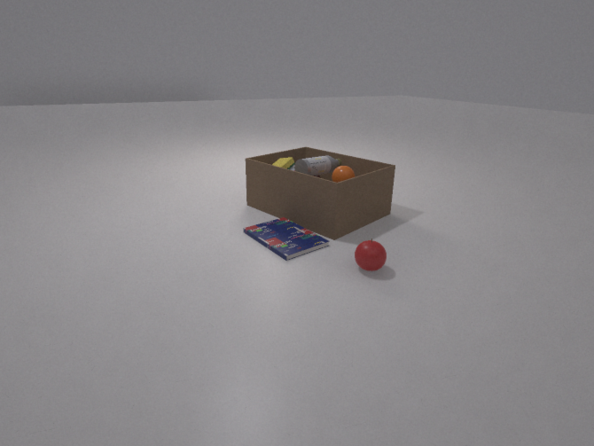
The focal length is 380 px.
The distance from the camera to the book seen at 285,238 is 42 in.
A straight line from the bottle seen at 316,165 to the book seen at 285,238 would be 12 in long.
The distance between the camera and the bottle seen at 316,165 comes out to 48 in.
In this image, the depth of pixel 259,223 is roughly 45 in.
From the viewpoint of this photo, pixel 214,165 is 73 in away.
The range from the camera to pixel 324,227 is 43 in.
